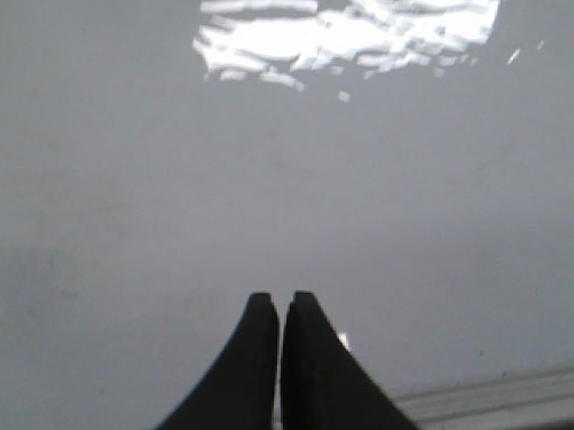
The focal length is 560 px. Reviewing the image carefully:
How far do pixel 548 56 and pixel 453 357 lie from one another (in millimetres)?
140

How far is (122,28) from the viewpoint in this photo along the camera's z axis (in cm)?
24.2

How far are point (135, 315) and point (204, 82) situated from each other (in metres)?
0.10

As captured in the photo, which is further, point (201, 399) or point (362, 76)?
point (362, 76)

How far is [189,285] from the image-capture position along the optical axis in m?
0.23

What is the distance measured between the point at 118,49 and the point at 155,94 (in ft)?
0.09

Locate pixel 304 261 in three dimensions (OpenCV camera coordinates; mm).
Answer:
(7, 19, 234)

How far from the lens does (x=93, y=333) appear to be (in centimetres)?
22.0

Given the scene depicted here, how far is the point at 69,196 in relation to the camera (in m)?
0.23

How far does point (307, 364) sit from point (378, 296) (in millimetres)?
150

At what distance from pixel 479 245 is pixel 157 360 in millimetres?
138

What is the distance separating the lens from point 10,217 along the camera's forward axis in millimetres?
227

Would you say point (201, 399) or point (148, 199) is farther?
point (148, 199)

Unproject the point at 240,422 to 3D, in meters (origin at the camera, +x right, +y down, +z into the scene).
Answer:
(-0.006, 0.025, 0.072)

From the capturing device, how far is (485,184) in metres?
0.24

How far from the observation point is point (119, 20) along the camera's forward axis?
0.24m

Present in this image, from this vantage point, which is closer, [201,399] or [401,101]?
[201,399]

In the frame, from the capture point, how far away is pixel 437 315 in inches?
9.14

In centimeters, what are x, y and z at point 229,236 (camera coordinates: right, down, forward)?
(-2.4, 0.9, 23.3)

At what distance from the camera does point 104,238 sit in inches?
8.97
